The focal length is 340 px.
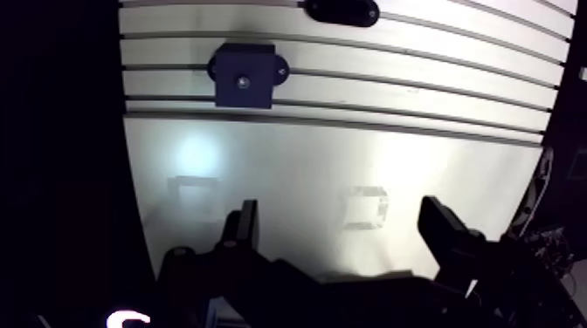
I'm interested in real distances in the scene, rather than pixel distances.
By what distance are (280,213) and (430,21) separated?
0.412m

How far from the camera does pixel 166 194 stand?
0.571 meters

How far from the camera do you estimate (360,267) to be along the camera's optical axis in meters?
0.675

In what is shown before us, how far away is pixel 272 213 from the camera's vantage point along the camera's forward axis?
598 millimetres

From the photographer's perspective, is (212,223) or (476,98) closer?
(476,98)

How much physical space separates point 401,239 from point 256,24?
0.485 meters

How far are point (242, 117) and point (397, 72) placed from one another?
0.822 ft

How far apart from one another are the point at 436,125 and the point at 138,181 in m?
0.525

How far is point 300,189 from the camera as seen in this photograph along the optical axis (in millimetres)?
573

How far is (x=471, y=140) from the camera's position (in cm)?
52.6

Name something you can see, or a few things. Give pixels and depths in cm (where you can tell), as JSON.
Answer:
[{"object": "holder", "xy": [341, 10]}, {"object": "smooth plate", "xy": [288, 174], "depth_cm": 55.9}]

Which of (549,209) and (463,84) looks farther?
(549,209)

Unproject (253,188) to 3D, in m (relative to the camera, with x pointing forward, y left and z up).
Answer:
(0.571, 0.046, -0.037)

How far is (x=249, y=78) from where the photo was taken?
1.355 feet

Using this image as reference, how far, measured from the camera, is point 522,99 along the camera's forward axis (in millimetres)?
495

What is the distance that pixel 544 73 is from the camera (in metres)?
0.468

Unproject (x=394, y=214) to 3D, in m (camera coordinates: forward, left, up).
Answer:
(0.603, -0.214, -0.088)
